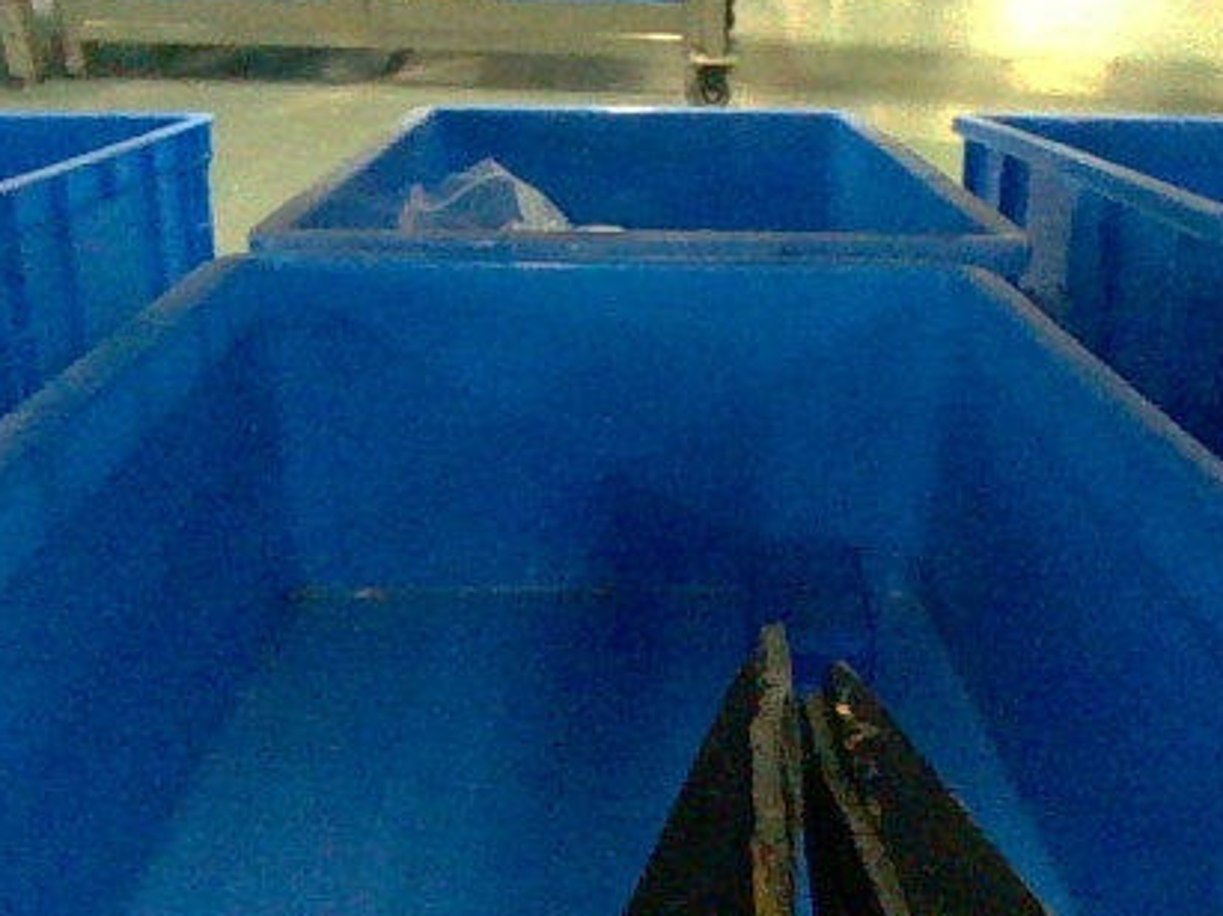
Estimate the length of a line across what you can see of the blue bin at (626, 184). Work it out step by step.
Physical size ≈ 34.5 cm
Edge pixels: (330, 175), (964, 195)
Size in pixels = √((964 - 330)² + (195 - 175)²) = 634 px
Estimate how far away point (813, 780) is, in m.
0.086
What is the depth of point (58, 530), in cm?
32.3
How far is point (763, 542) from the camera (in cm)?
54.2
